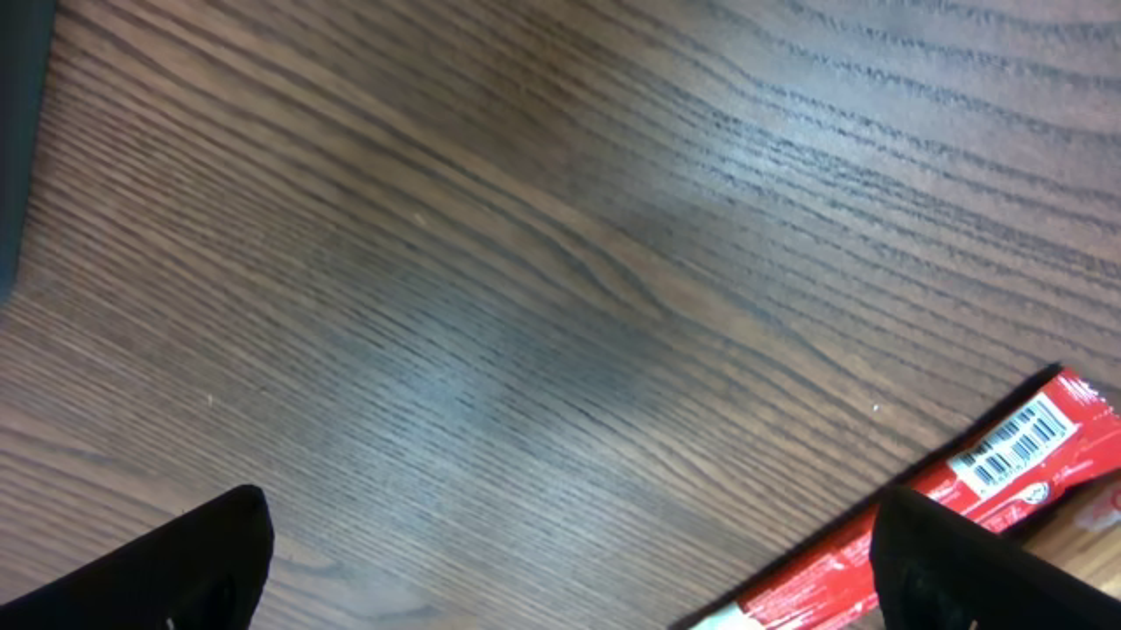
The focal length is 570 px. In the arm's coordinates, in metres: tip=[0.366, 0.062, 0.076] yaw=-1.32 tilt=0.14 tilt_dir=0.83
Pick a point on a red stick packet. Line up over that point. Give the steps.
Red stick packet: at (1048, 447)
Spot straight below the gripper: (581, 336)
Offset right in the picture ≈ 0.140 m
Offset up in the picture ≈ -0.027 m
Picture right, in the arm's axes = (cos(yaw), sin(yaw)) = (cos(-1.32), sin(-1.32)) = (0.248, -0.969)
Picture up, in the arm's axes = (-sin(yaw), cos(yaw)) = (0.969, 0.248)
Move = offset right × picture right + offset up × picture up = 0.140 × (0.248, -0.969) + (-0.027) × (0.969, 0.248) = (0.009, -0.142) m
New position = tip + move = (0.366, 0.062) + (0.009, -0.142) = (0.375, -0.080) m
Length of the move = √(0.009² + (-0.142)²) = 0.142 m
Lined up to begin with (within 0.02 m)? 0.142 ≥ 0.02, so no
